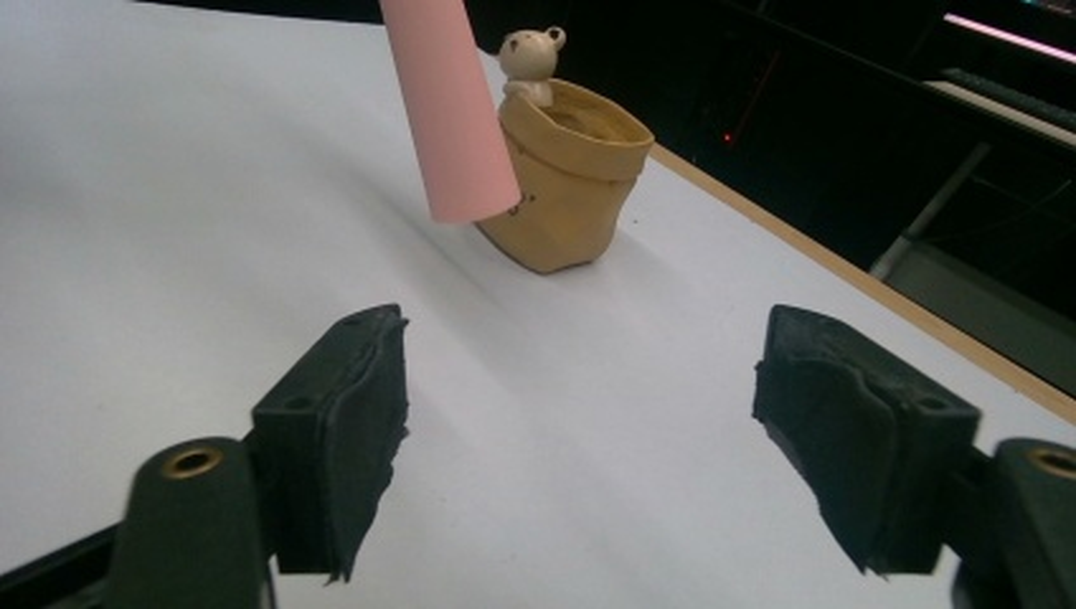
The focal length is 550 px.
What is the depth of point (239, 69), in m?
0.375
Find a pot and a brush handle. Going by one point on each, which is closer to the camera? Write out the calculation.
Pot: at (572, 178), depth: about 25.6 cm
Brush handle: at (445, 102), depth: about 17.2 cm
Depths: 17.2 < 25.6
Closer to the camera: brush handle
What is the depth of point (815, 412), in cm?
8.3
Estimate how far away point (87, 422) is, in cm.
15.9
